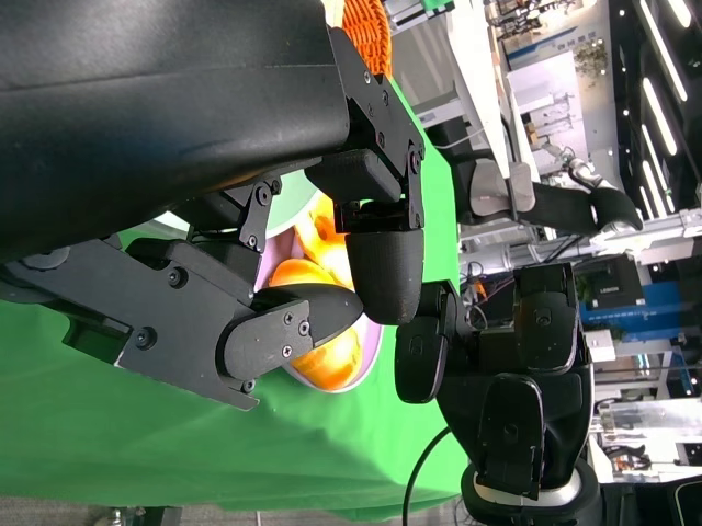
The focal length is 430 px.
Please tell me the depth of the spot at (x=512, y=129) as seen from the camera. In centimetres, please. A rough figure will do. 221 centimetres
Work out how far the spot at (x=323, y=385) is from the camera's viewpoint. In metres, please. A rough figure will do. 0.32 metres
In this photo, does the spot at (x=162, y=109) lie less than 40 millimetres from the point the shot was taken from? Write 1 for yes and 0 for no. 0
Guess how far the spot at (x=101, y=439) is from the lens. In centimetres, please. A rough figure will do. 25 centimetres
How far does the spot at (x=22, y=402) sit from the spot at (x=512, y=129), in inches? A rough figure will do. 93 inches
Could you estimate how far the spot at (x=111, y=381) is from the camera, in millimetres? 225 millimetres
